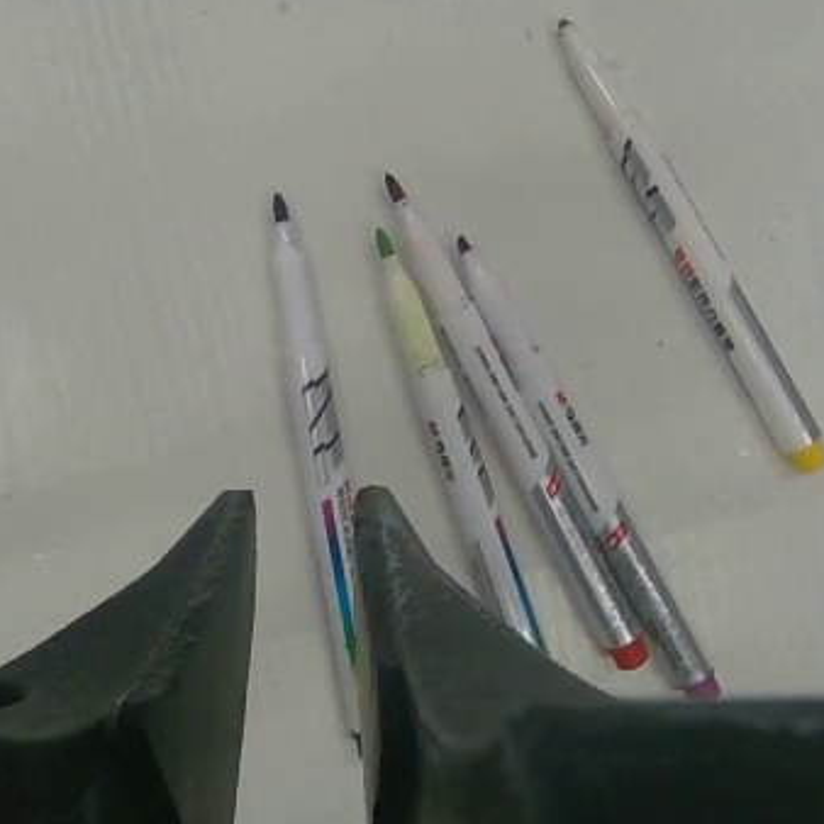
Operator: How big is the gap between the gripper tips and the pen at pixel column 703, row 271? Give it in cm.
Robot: 13.3 cm
